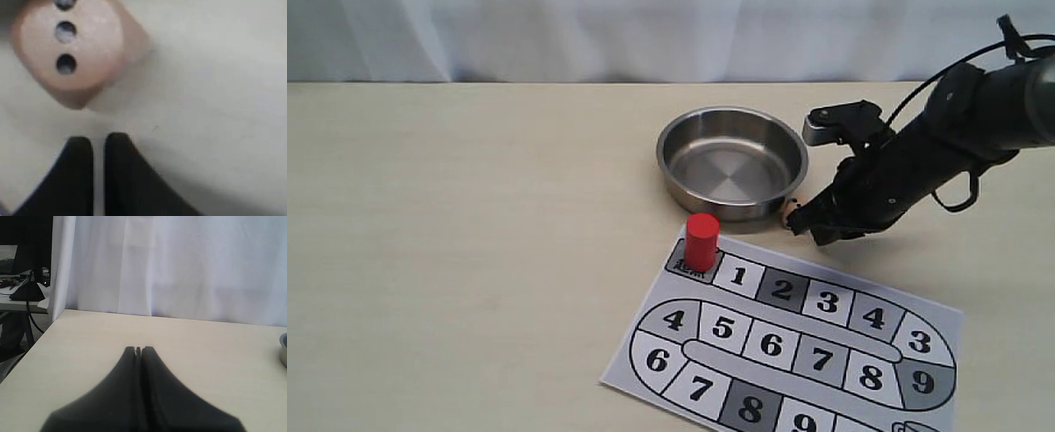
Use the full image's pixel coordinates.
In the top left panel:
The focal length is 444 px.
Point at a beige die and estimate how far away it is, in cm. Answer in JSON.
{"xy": [80, 46], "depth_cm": 10.9}
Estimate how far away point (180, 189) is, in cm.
13.3
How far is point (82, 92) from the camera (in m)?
0.110
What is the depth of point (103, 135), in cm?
13.6
